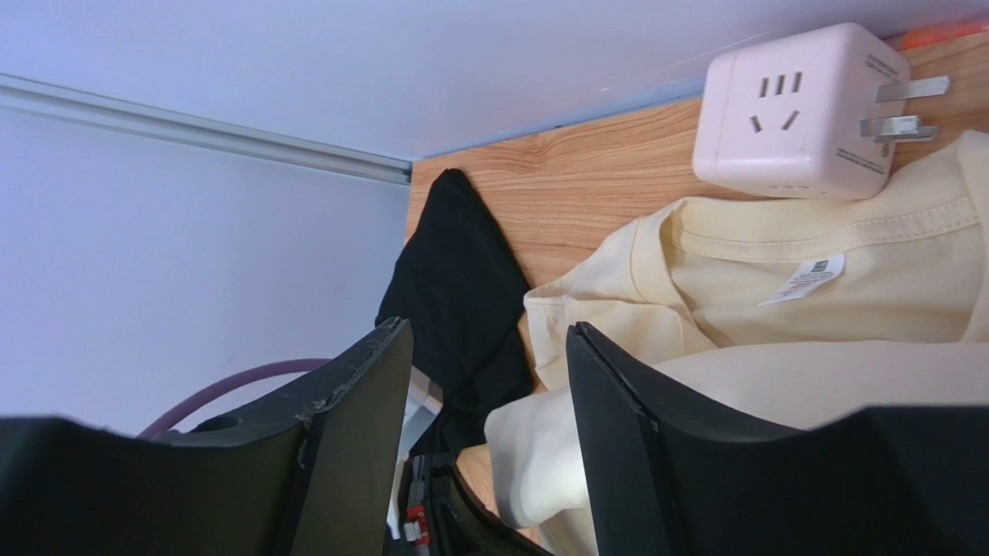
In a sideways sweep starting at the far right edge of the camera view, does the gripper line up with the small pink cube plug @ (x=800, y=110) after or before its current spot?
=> Before
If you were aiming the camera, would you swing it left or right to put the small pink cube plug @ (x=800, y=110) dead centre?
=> Right
